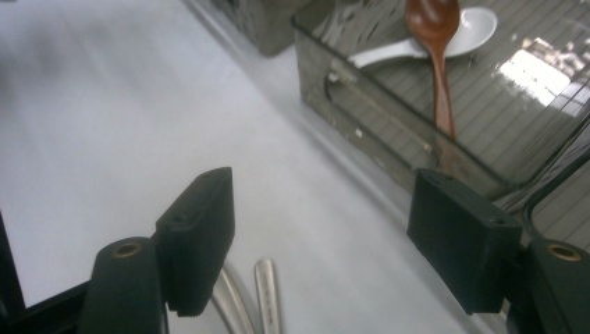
(1) Depth estimate for point (43, 176), please.
Solution: 9 inches.
(2) Depth estimate for point (586, 208), please.
Solution: 8 inches.
(3) Depth estimate for point (466, 46), please.
Solution: 9 inches.
(4) Depth estimate for point (390, 260), please.
Solution: 8 inches.
